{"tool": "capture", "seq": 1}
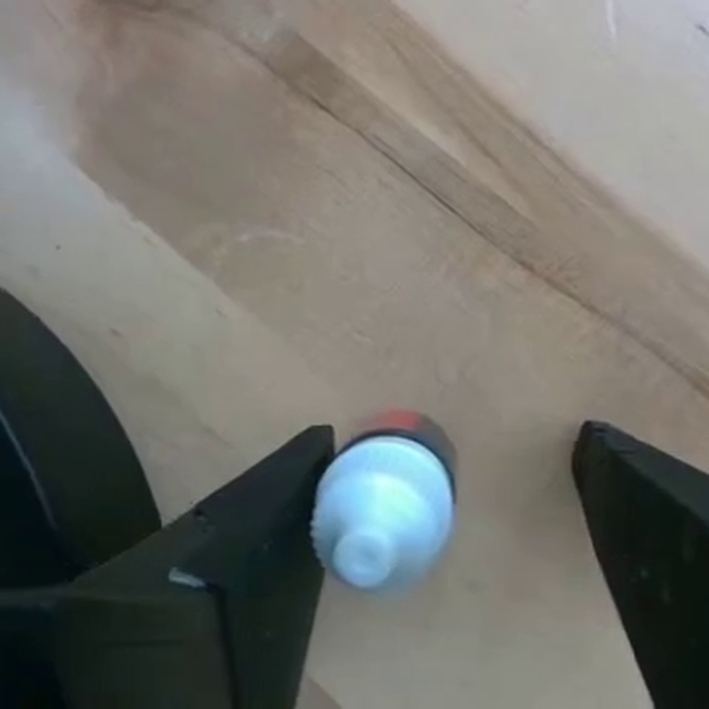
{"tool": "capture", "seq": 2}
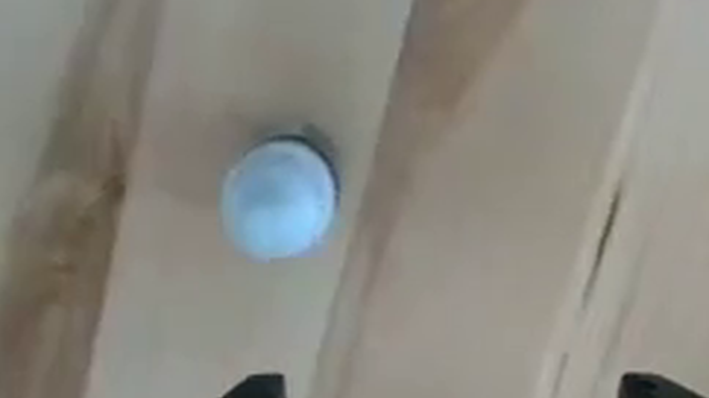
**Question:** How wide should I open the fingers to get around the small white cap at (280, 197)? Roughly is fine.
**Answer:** about 2cm

